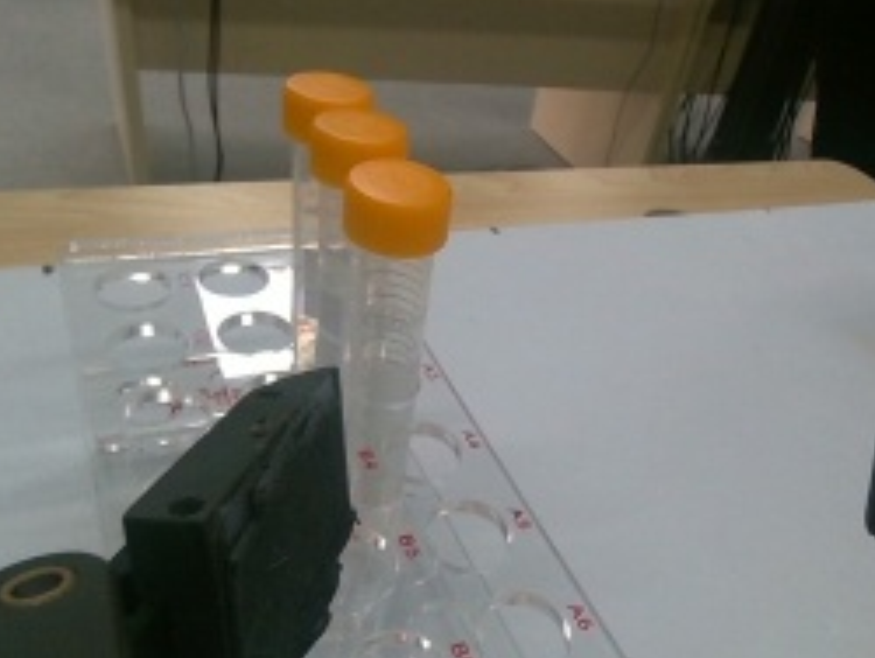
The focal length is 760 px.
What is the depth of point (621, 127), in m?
1.868
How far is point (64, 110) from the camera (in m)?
1.810
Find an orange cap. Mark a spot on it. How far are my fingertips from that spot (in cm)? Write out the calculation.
Where the fingertips would meet: pixel (600, 449), depth ≈ 11.2 cm
Orange cap: pixel (393, 204), depth ≈ 14.0 cm
Ahead = object depth - fingertip depth = 14.0 - 11.2 = 2.8 cm
Right of the fingertips ≈ -3.5 cm
Down from the fingertips ≈ -4.3 cm
Straight-line distance = √(ahead² + right² + down²) = √(2.8² + (-3.5)² + (-4.3)²) = 6.2 cm
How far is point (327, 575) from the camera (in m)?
0.090
